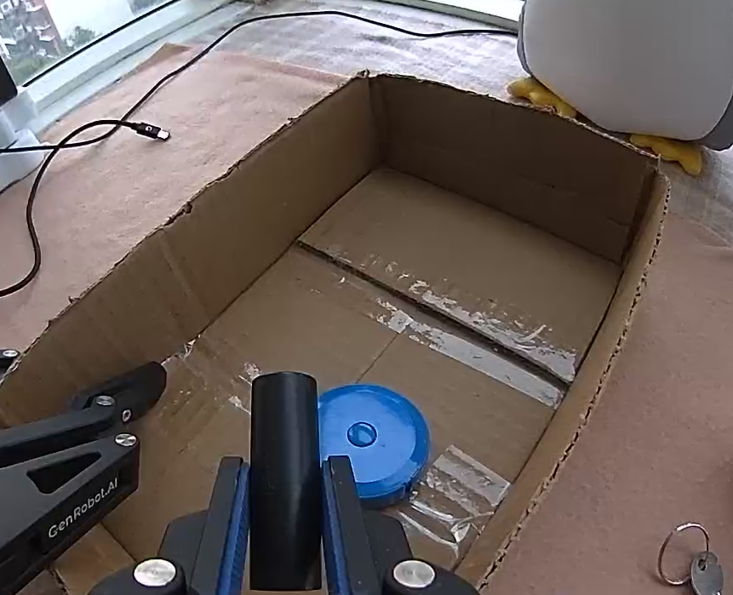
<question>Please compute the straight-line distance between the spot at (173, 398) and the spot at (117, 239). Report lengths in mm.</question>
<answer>~128 mm</answer>
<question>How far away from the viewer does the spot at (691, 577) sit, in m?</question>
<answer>~0.154 m</answer>
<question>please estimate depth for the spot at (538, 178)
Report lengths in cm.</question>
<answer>~25.1 cm</answer>
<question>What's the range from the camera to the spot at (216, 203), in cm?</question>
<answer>~22.1 cm</answer>
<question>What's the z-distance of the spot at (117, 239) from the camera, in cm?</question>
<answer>~29.2 cm</answer>
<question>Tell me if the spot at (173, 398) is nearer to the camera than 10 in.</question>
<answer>yes</answer>
